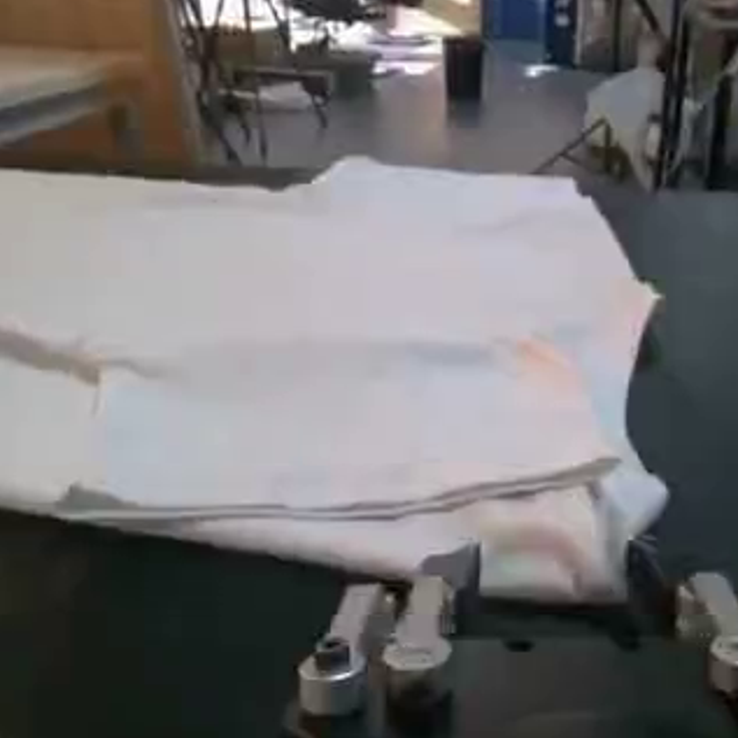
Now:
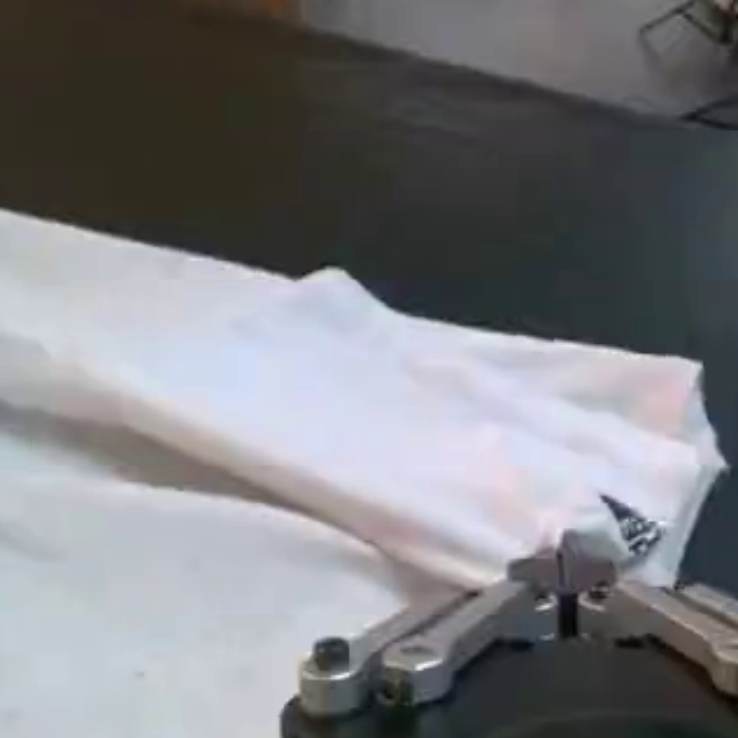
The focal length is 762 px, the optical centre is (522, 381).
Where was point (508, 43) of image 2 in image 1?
hidden
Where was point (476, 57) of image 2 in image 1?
hidden
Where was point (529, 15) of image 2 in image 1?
hidden
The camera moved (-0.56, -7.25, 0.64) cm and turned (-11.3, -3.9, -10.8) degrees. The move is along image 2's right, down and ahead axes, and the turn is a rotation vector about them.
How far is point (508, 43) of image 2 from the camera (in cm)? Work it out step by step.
Match in image 1: hidden, so can't triangulate
Estimated depth ≈ 294.5 cm
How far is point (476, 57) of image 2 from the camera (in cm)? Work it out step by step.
Match in image 1: hidden, so can't triangulate
Estimated depth ≈ 280.1 cm
